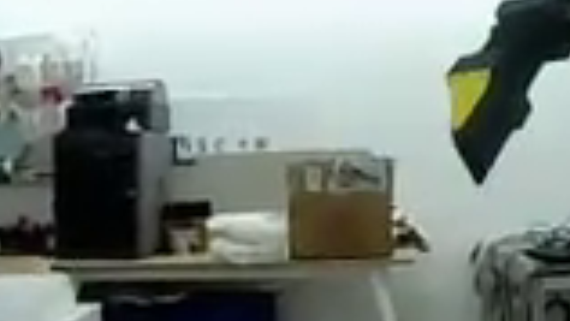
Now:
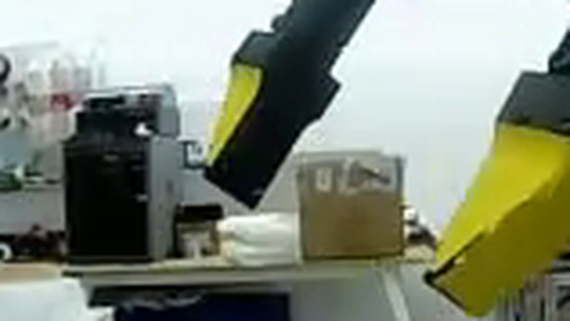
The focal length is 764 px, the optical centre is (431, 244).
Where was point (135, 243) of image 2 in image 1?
[123, 239]
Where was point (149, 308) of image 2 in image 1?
[136, 304]
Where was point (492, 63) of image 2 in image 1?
hidden
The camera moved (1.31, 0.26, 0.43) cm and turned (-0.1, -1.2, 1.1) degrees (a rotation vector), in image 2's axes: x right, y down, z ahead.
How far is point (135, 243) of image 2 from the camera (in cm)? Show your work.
In image 1: (123, 239)
Lens distortion: too large to triangulate
Estimated depth ~ 265.8 cm
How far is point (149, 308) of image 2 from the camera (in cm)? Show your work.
In image 1: (136, 304)
Lens distortion: too large to triangulate
Estimated depth ~ 267.6 cm
